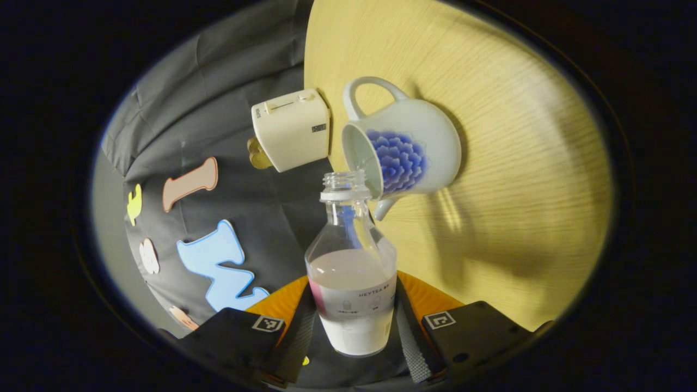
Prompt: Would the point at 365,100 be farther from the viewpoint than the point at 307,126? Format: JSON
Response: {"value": false}

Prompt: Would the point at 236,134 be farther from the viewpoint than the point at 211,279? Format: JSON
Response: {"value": true}

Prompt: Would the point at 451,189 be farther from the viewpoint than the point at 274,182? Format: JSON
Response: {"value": false}

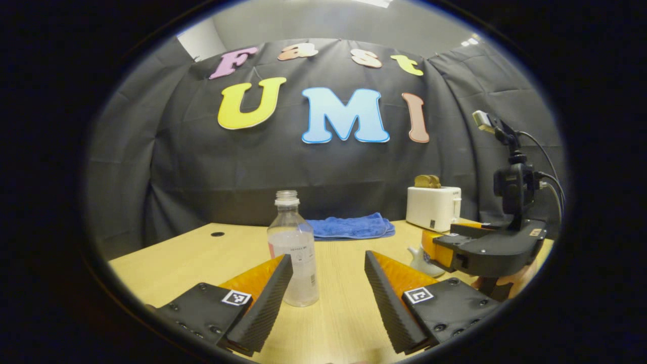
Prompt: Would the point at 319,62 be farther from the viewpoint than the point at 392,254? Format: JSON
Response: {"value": true}

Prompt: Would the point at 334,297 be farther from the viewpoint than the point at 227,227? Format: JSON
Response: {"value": false}

